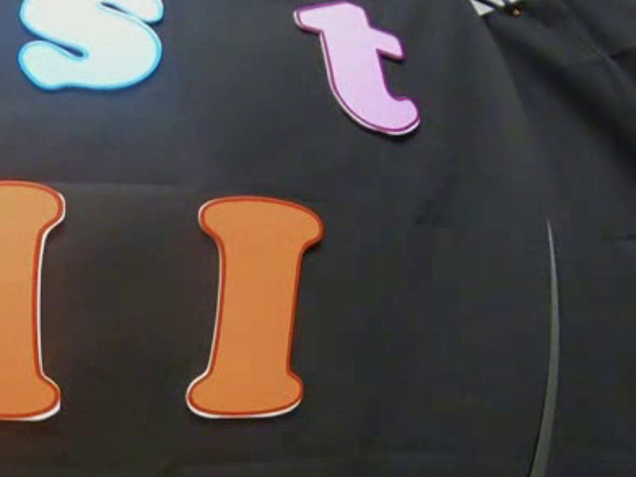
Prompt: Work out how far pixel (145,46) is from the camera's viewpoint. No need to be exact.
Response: 0.56 meters.

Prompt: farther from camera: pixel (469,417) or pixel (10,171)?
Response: Pixel (469,417).

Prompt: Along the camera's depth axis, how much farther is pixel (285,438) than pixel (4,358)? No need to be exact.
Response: 0.13 meters.

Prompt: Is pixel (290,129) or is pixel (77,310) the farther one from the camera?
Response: Pixel (290,129).

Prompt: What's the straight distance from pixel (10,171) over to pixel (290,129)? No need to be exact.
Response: 0.31 meters.

